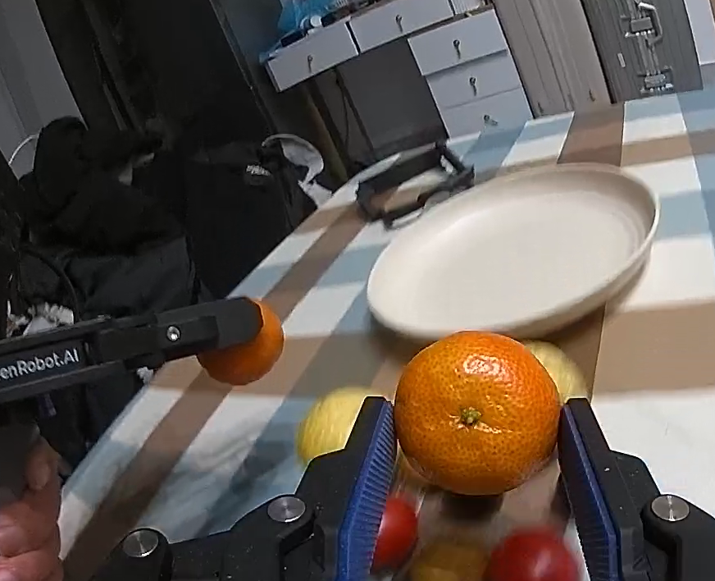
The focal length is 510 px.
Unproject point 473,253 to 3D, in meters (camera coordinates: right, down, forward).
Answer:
(0.083, -0.027, 0.356)

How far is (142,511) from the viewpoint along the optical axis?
0.294 m

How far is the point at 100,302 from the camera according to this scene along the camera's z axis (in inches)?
28.74

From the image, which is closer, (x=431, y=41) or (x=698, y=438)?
(x=698, y=438)

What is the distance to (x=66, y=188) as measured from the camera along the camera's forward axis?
0.752 metres

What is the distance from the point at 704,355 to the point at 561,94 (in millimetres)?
1678

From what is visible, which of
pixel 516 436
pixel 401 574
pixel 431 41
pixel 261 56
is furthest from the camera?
pixel 261 56

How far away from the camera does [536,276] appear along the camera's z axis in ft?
0.976

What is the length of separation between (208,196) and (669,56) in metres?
1.491

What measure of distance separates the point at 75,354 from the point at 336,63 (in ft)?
6.169

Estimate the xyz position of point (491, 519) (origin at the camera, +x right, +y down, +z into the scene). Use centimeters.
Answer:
(4.9, 9.1, 17.9)

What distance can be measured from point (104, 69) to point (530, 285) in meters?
2.866

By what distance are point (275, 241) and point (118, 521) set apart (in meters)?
0.662

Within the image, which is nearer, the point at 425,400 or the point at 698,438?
the point at 425,400

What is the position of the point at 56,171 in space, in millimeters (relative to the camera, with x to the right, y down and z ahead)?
(-541, -198, 750)

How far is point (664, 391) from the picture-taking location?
18.3 centimetres

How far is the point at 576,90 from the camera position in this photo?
5.099 ft

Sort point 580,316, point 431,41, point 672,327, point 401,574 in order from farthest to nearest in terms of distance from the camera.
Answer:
point 431,41 → point 580,316 → point 672,327 → point 401,574

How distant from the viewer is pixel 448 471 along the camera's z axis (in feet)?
0.407

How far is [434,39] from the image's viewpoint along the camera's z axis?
1.657 metres

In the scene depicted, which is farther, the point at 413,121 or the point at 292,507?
the point at 413,121

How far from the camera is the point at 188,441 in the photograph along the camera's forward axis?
337mm

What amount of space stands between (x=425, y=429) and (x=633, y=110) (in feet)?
1.678
